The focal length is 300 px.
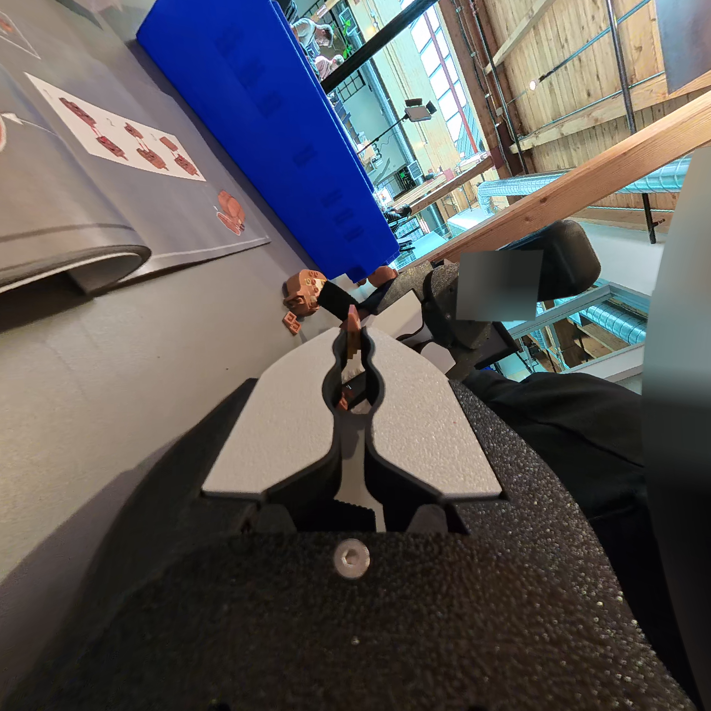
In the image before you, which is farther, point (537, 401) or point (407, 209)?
point (407, 209)

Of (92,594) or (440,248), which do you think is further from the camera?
(440,248)

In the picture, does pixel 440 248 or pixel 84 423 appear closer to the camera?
pixel 84 423

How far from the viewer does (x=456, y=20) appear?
180.14 inches

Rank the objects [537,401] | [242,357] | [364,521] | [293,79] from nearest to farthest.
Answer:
[242,357]
[364,521]
[293,79]
[537,401]

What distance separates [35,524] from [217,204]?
0.722ft

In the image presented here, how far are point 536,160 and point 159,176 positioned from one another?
21.511ft

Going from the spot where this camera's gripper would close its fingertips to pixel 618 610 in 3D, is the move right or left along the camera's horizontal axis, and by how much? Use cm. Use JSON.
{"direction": "right", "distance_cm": 4.2}

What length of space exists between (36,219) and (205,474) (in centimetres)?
7.8

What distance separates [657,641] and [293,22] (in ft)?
18.529

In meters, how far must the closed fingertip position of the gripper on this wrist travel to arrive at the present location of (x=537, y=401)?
0.351

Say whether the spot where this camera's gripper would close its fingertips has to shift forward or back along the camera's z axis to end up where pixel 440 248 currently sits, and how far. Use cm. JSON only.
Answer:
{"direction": "forward", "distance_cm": 165.5}

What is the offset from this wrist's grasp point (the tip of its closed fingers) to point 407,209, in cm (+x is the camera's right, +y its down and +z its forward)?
(81.1, -228.0, 453.4)

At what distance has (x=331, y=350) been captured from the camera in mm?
109

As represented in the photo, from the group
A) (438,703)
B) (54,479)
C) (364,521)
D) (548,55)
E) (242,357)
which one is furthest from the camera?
(548,55)

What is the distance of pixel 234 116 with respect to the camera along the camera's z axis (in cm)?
27.0

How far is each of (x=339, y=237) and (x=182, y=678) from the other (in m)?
0.368

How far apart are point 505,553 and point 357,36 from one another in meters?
7.106

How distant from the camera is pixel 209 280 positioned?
18.5cm

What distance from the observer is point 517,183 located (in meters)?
4.366

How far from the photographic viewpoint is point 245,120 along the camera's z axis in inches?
10.74

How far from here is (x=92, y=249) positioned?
3.34 inches

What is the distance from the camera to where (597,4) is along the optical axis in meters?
2.882

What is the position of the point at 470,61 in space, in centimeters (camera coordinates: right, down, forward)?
(186.8, -475.9, 483.2)

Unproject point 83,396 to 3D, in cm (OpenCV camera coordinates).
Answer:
(-9.1, 1.4, 10.0)

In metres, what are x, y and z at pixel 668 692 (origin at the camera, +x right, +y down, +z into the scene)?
(0.042, 0.045, 0.040)

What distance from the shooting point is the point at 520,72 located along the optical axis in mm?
4415
